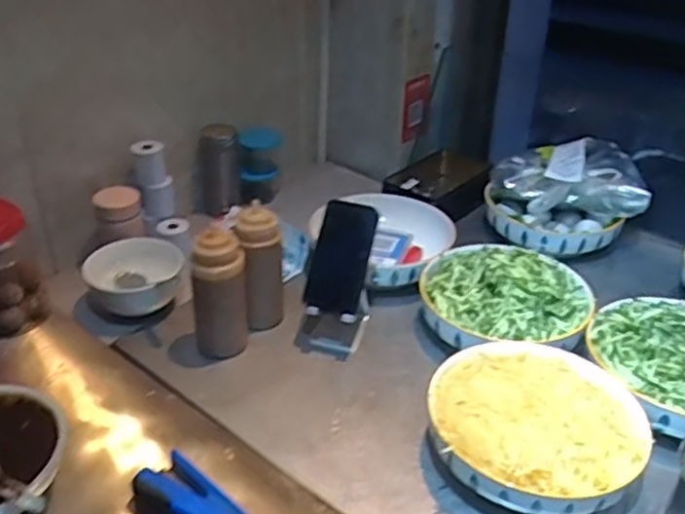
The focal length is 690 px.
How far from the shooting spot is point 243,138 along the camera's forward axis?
1224mm

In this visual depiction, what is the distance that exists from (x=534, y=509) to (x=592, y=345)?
0.264 m

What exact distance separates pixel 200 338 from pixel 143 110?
1.365 feet

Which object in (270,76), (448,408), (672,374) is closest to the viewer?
(448,408)

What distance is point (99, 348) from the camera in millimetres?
912

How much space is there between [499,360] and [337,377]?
0.218m

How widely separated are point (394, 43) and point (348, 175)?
0.288 m

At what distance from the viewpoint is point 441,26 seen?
4.337 ft

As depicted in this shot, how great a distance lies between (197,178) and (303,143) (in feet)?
0.947

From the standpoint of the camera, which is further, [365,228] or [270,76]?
[270,76]

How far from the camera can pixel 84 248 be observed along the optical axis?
3.560ft

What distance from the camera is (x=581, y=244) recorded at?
111.1 cm

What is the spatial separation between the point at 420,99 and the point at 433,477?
0.802 metres

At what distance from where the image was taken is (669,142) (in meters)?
1.415

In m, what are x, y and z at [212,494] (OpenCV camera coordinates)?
(-0.127, 0.231, 0.670)

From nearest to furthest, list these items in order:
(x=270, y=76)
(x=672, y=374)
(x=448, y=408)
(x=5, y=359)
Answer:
(x=448, y=408)
(x=672, y=374)
(x=5, y=359)
(x=270, y=76)

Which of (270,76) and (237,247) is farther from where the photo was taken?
(270,76)

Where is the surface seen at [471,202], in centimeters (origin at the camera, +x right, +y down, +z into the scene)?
(22.0, -9.2, 117.4)

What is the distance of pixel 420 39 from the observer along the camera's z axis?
51.17 inches

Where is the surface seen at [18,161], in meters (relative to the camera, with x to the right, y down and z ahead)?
(-0.451, -0.134, 0.957)

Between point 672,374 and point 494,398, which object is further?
point 672,374

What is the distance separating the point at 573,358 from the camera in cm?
80.3

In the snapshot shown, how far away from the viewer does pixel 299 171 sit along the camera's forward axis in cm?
143.2
